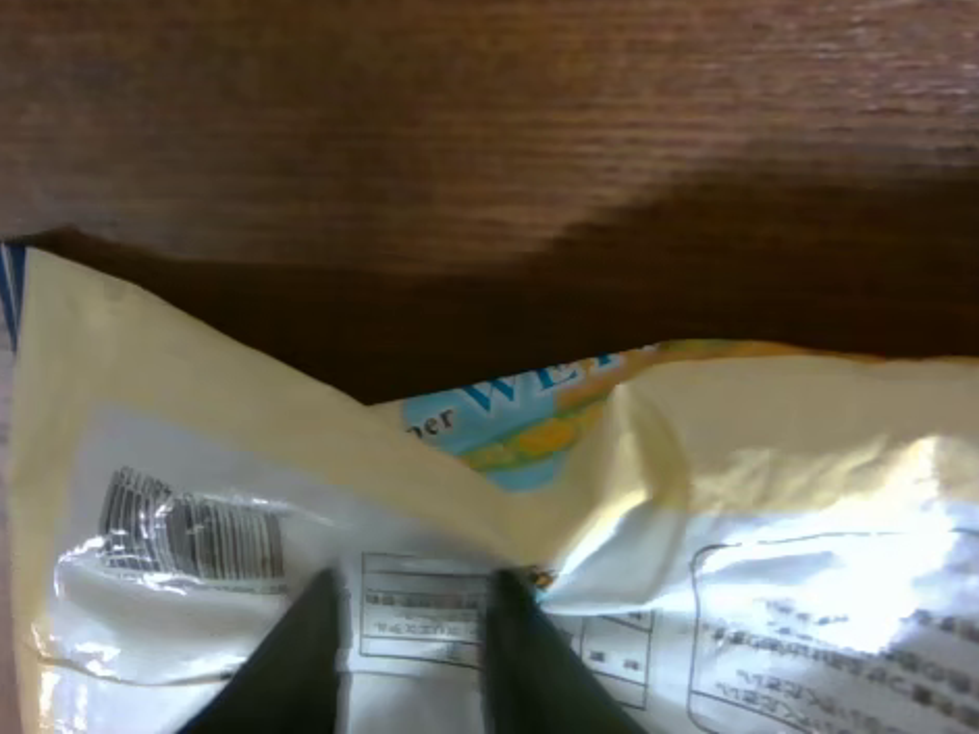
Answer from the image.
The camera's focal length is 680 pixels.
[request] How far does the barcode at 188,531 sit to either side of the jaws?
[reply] Left 3.1 cm.
